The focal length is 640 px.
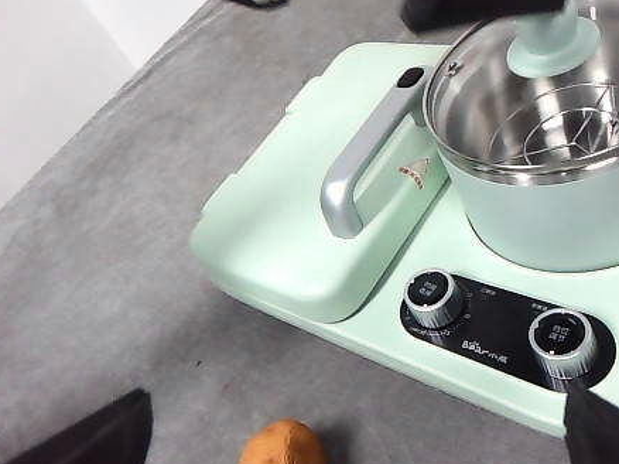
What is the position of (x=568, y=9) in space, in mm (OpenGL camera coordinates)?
(133, 114, -323)

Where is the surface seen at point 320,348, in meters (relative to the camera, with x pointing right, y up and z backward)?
(0.008, -0.091, -0.495)

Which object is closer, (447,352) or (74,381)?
(447,352)

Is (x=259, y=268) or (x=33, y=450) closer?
(x=33, y=450)

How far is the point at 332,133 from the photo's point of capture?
0.511m

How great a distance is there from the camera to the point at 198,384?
0.529 meters

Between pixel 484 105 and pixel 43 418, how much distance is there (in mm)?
468

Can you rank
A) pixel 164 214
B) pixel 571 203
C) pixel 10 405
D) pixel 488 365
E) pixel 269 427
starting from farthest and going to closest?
pixel 164 214 > pixel 10 405 > pixel 269 427 > pixel 488 365 > pixel 571 203

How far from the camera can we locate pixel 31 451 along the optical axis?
9.8 centimetres

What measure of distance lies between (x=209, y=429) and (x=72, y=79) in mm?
1305

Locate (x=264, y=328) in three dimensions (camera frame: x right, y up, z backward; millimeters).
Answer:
(-37, -81, -535)

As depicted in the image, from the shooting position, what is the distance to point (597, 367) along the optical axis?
12.89 inches

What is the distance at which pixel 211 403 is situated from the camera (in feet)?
1.671

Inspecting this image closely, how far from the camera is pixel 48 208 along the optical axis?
837mm

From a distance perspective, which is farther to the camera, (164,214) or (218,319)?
(164,214)

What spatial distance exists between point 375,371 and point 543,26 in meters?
0.257

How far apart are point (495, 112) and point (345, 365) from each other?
21.2 cm

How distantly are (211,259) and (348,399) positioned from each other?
0.478 ft

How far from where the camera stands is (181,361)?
0.554 m

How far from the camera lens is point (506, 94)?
1.276 ft

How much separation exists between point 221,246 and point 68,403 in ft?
0.755

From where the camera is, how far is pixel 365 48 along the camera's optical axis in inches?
22.56

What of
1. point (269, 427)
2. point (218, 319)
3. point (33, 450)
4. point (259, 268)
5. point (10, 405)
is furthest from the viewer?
point (10, 405)
